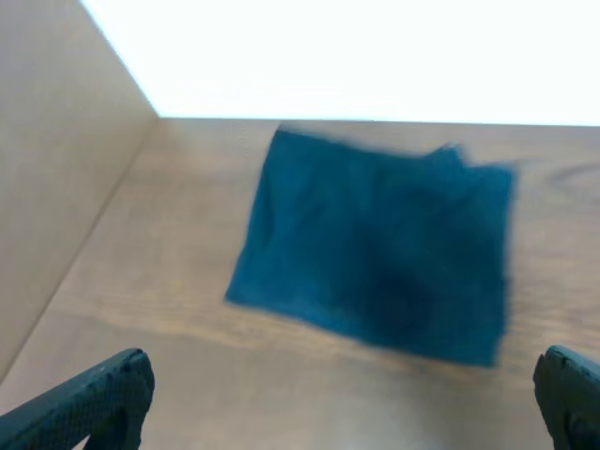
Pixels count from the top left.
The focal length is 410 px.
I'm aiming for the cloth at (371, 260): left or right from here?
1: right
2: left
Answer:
1
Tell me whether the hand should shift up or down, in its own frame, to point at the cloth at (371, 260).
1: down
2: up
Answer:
1
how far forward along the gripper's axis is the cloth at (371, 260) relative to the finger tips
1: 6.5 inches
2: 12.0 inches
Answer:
2
